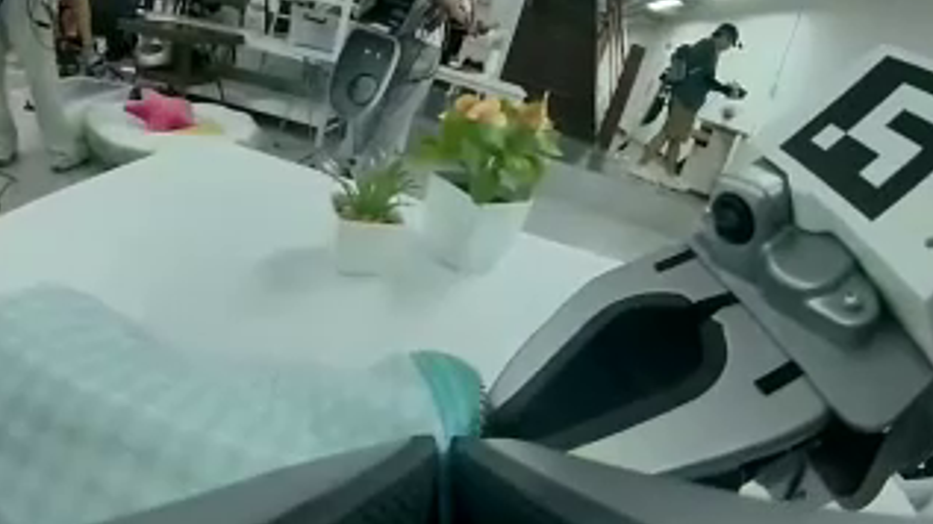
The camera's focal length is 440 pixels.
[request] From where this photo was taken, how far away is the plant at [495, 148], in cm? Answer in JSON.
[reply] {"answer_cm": 33.2}
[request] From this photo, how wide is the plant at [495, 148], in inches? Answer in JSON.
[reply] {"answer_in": 3.4}
